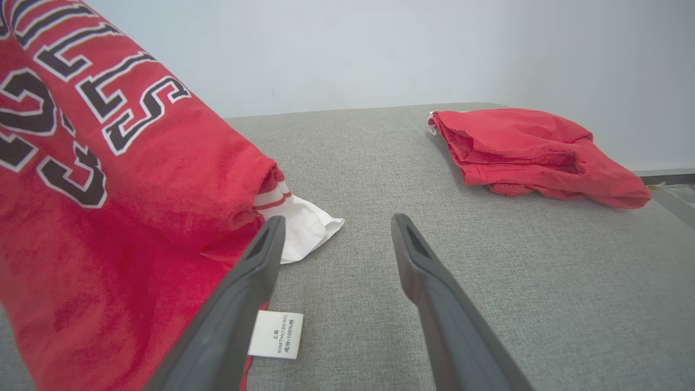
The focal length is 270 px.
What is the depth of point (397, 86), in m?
0.602
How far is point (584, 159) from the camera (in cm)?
21.1
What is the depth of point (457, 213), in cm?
23.0
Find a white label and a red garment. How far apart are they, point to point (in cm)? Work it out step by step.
White label: pixel (276, 334), depth ≈ 16.4 cm
Red garment: pixel (522, 151), depth ≈ 22.1 cm
Offset across the image ≈ 23.1 cm
Depth offset = 22.1 - 16.4 = 5.7 cm
Straight-line distance = √(offset across the image² + depth offset²) = √(23.1² + 5.7²) = 23.8 cm
